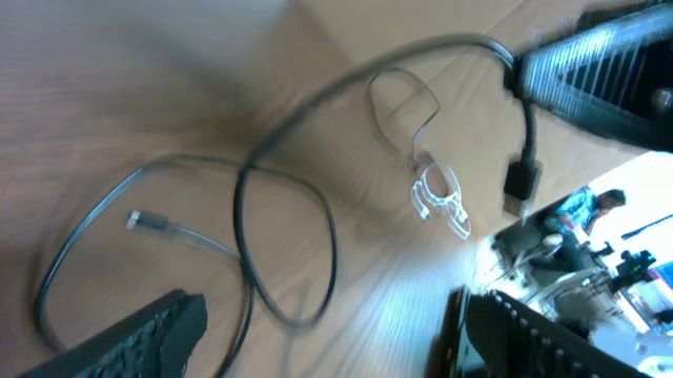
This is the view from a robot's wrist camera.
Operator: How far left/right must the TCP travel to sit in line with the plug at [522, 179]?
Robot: right 0.086 m
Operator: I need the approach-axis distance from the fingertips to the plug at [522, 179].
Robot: roughly 0.075 m
